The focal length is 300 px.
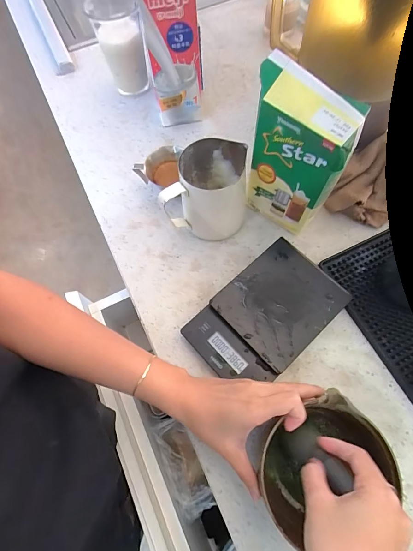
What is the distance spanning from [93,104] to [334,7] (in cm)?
40.1

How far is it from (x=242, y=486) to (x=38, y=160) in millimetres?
1635

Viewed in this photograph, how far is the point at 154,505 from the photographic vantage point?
389 mm

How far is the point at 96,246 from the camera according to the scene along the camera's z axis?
4.243 feet

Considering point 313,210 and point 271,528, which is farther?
point 313,210

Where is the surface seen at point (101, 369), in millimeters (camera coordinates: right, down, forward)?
(-99, 89, 281)

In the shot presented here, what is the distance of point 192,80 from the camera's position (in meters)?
0.462

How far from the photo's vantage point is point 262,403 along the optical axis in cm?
27.1

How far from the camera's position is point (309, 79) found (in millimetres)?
295

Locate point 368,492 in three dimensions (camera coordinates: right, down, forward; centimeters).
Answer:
(11.5, 15.3, 21.1)

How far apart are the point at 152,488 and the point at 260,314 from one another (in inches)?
10.88

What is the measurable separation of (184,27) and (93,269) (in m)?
1.080

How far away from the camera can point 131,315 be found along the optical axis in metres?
0.513

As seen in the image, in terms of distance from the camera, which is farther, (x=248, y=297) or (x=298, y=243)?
(x=298, y=243)

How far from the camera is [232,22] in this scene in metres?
0.663

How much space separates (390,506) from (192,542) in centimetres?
39.6

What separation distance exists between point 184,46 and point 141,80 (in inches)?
5.91

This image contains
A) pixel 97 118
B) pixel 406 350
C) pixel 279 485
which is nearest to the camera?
pixel 279 485

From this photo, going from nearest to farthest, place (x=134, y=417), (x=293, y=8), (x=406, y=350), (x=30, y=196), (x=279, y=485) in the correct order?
(x=279, y=485) < (x=406, y=350) < (x=134, y=417) < (x=293, y=8) < (x=30, y=196)

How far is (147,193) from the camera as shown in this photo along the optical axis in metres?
0.470

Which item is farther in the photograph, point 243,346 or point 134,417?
point 134,417

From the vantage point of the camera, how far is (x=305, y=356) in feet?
1.221

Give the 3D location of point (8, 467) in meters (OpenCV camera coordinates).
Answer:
(-0.134, 0.130, 0.201)
